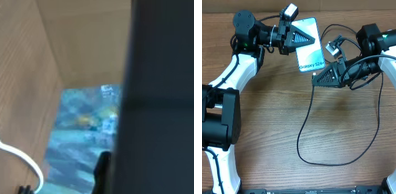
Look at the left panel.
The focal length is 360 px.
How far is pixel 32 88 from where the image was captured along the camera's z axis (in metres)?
0.80

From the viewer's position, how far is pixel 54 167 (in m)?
1.24

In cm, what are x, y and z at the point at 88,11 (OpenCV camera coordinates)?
(-1.9, -21.0, 89.7)

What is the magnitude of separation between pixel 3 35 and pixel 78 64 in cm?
32.7

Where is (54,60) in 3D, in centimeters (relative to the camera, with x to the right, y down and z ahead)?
(-10.6, -9.6, 96.9)

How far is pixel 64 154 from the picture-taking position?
47.43 inches

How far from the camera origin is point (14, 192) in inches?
25.74

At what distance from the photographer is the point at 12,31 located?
72.8cm

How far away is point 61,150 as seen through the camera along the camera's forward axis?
1191 mm

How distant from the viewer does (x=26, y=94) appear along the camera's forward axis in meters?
0.76

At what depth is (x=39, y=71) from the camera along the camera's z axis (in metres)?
0.85

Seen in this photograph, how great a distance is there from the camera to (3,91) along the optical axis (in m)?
0.66

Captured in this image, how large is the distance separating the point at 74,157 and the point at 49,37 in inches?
17.54

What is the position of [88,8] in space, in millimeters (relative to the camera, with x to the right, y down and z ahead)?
(-19, -217, 891)
